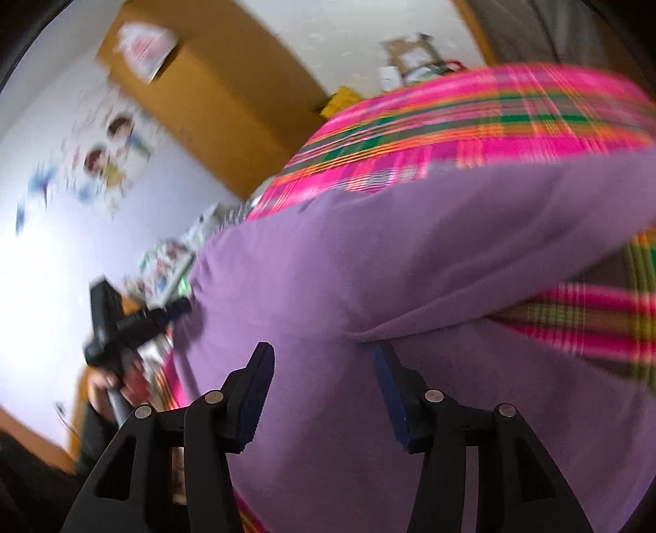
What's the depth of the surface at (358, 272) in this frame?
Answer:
roughly 174 millimeters
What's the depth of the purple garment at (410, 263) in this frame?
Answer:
roughly 154 millimeters
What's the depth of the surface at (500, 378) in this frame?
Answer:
roughly 95 millimeters
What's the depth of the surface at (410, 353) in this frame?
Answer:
roughly 133 millimeters
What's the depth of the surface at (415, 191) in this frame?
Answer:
roughly 190 millimeters
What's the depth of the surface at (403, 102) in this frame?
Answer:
roughly 361 millimeters
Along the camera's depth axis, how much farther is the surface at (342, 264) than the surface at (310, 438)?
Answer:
roughly 45 millimeters
